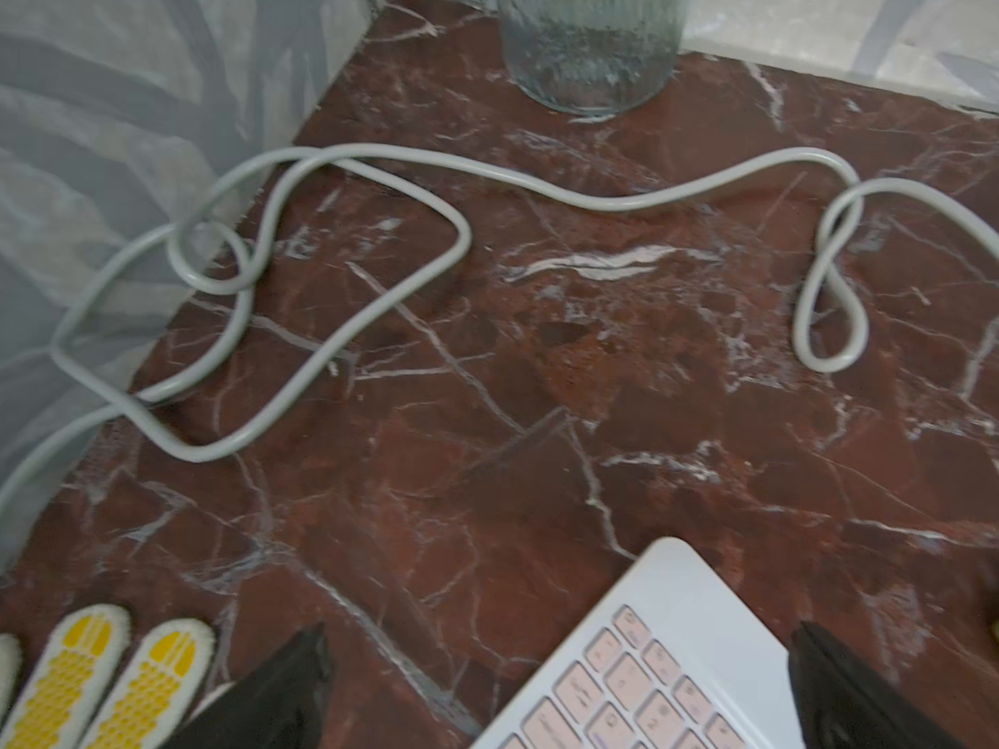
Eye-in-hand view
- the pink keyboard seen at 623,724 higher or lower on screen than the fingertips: Lower
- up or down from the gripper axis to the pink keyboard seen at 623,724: Down
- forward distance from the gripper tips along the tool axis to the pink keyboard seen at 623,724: 4.3 cm
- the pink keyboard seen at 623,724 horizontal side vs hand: Right
